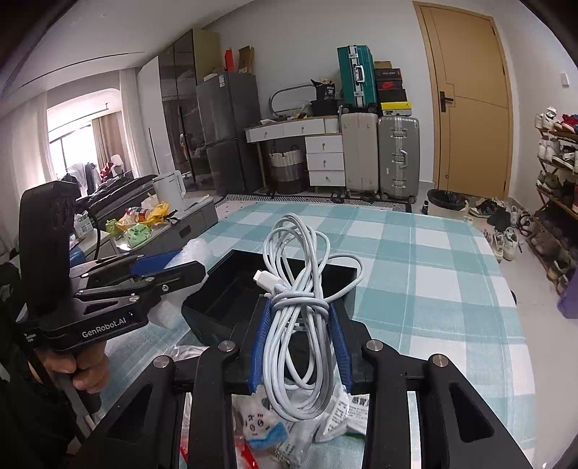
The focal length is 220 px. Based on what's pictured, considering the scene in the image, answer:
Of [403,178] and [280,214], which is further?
[403,178]

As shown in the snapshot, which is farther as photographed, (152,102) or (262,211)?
(152,102)

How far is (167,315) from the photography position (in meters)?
0.14

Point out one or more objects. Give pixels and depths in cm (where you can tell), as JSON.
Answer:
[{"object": "foam", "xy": [197, 252], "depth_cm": 19.0}, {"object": "coiled white cable", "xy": [296, 288]}]

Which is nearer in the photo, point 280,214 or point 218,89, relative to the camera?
point 280,214

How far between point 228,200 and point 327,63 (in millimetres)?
1819

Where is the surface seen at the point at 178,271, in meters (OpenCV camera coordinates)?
(-0.093, 0.016, 0.151)

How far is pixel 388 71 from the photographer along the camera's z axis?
1303 millimetres

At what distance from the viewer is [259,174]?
2.34m

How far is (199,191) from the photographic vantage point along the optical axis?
2.80m

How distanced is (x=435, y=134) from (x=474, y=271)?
80.31 inches

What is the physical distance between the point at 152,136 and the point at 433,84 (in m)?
3.67

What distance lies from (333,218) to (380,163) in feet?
4.62

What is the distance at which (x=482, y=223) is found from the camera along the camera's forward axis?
1233mm

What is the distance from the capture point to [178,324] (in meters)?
0.28

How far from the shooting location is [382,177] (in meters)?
1.71

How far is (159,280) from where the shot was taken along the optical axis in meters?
0.14

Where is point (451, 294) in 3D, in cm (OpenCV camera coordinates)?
(22.6, 6.6, 27.1)
